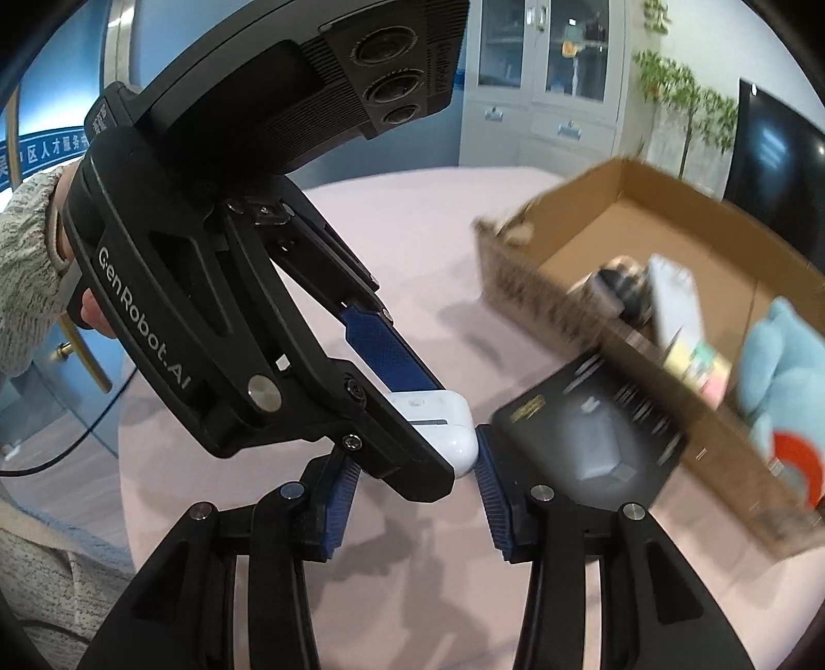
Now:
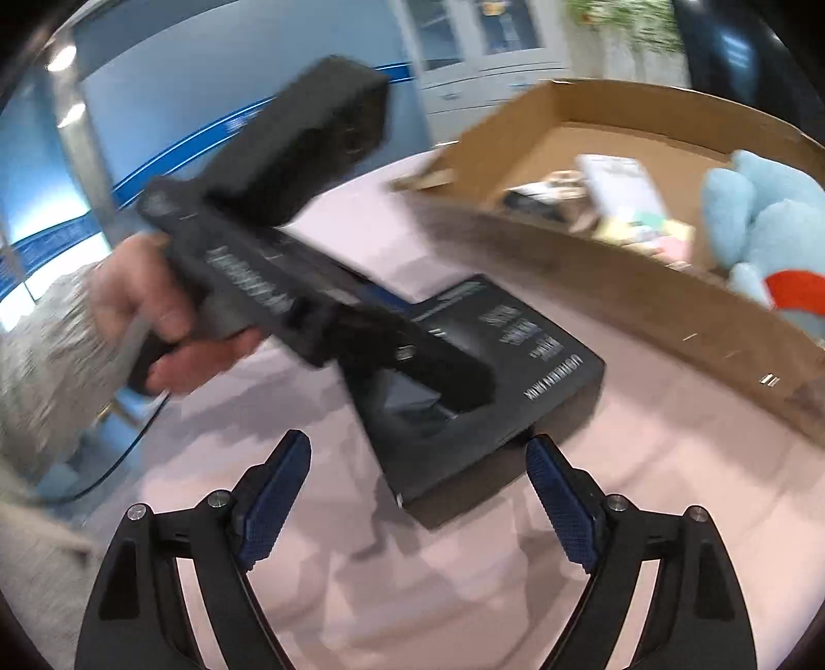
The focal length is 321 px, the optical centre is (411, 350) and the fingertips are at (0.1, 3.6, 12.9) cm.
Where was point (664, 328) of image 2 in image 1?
[686, 446]
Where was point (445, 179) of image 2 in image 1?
[526, 234]
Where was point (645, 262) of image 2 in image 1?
[695, 398]
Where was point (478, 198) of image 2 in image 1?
[543, 258]
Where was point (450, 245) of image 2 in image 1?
[513, 303]
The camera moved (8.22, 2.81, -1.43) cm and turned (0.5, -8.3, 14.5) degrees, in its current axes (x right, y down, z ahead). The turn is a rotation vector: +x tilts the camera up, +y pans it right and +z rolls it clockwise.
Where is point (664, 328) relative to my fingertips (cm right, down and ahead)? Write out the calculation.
Same point in image 1: (686, 446)
Lens distortion: too large to triangulate
Estimated depth ≈ 13.8 cm
Right of the camera ≈ 14.2 cm
Down from the camera ≈ -1.2 cm
From the fingertips = (right, down, depth) − fingertips = (14.2, -1.2, 13.8) − (0.1, 3.6, 12.9) = (14.1, -4.8, 0.9) cm
Between the fingers? no
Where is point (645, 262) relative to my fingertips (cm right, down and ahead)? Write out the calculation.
Same point in image 1: (695, 398)
Lens distortion: too large to triangulate
Estimated depth ≈ 11.3 cm
Right of the camera ≈ 10.6 cm
Down from the camera ≈ -4.0 cm
From the fingertips = (right, down, depth) − fingertips = (10.6, -4.0, 11.3) − (0.1, 3.6, 12.9) = (10.5, -7.6, -1.6) cm
Between the fingers? no
